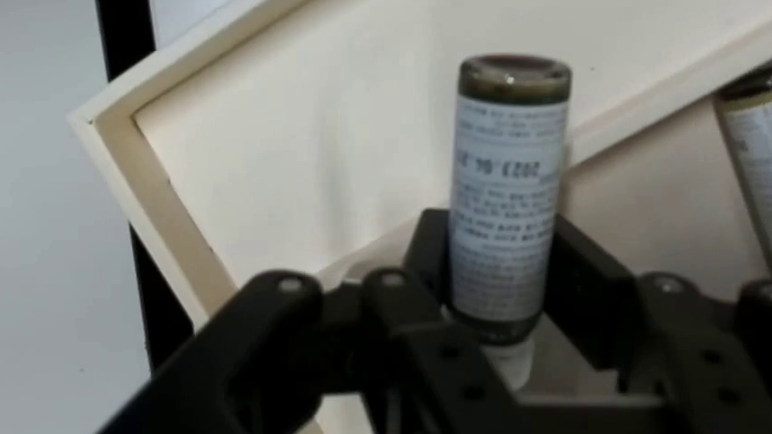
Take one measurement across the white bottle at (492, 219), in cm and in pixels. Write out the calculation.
Actual size ≈ 2.3 cm
Endpoints: (450, 216), (554, 225)
Size in the image = √((554 - 450)² + (225 - 216)²) = 104 px
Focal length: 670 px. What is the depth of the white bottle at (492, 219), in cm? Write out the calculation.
Depth = focal length × actual size / size in the image = 670 × 2.3 / 104 = 14.8 cm
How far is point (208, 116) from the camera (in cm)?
22.8
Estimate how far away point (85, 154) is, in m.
0.236
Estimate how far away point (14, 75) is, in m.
0.235
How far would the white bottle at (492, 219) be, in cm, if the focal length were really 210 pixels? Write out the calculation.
Depth = focal length × actual size / size in the image = 210 × 2.3 / 104 = 4.6 cm
